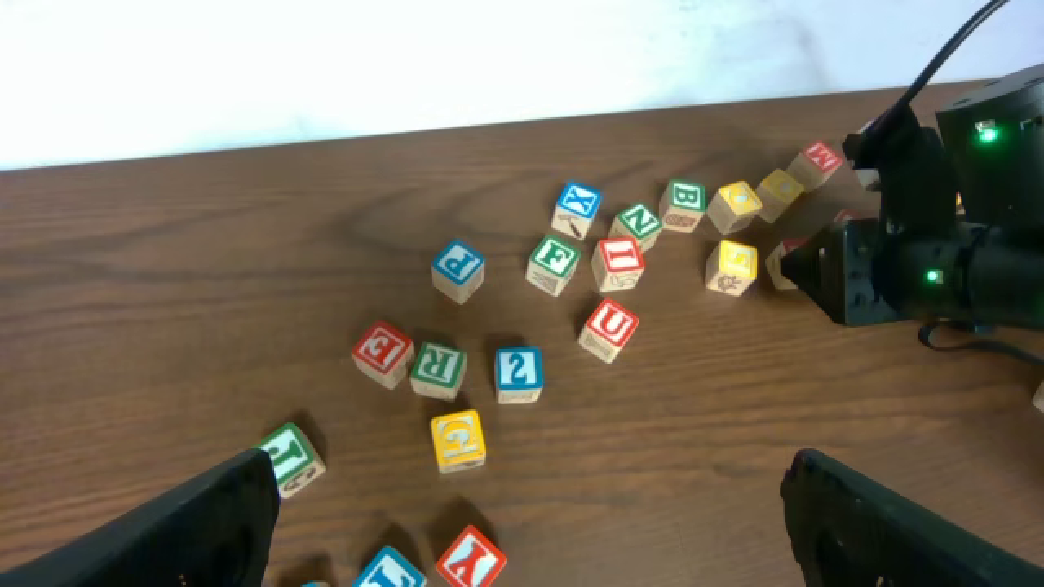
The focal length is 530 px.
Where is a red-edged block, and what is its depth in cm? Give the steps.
Position in the image: (382, 353)
Edge pixels: (362, 339), (406, 369)
Size in pixels = sqrt((406 - 362)^2 + (369 - 339)^2) = 53 px
Real size: about 3.6 cm
Depth = focal length * real size / size in pixels = 530 * 3.6 / 53 = 36.0 cm
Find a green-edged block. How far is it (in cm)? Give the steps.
Position in the image: (441, 359)
Edge pixels: (418, 359), (461, 372)
Size in pixels = sqrt((461 - 418)^2 + (372 - 359)^2) = 45 px
Real size: about 2.9 cm
Depth = focal length * real size / size in pixels = 530 * 2.9 / 45 = 34.2 cm
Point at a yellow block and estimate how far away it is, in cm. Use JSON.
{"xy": [738, 261], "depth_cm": 41.3}
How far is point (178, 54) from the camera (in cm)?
37.9
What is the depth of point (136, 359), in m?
0.362
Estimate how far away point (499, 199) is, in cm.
45.8
